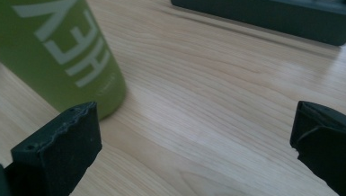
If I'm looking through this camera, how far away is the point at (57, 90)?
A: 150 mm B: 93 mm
A
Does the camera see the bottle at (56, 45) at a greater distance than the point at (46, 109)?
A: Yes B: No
B
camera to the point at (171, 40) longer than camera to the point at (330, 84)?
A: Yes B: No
A
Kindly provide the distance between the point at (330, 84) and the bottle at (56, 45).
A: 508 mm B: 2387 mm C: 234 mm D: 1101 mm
C
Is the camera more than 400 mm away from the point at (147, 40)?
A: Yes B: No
B
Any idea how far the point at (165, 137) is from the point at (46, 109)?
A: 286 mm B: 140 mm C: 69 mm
B
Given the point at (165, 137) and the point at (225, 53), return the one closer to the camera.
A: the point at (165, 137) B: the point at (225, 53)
A
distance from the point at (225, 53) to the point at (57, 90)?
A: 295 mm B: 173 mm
B
